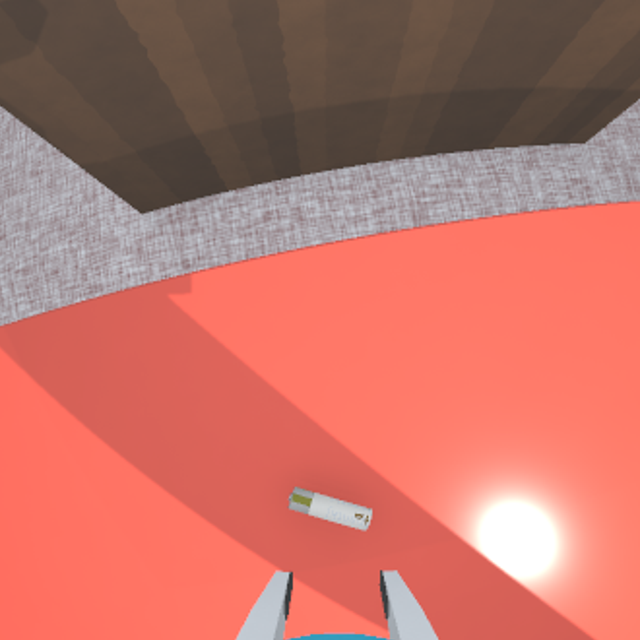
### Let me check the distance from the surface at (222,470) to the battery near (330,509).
approximately 7.2 cm

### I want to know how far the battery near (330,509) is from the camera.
approximately 27.0 cm

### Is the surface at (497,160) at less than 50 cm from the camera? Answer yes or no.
no

